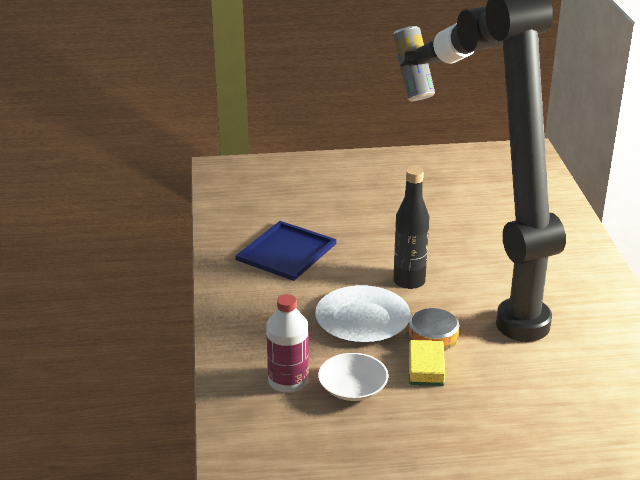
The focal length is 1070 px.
Is the spot at (241, 242) nearer than 0.9m to the camera or not? (Y/N) N
How far is the plate at (362, 313) from me, looking through this camera? 1.90m from the camera.
Estimate, in the real 3D scene, the distance from the spot at (496, 82) to the bottle at (287, 347). roughly 3.12m
What's the straight distance from the sponge at (426, 363) over to the plate at (362, 313)? Approximately 0.20m.
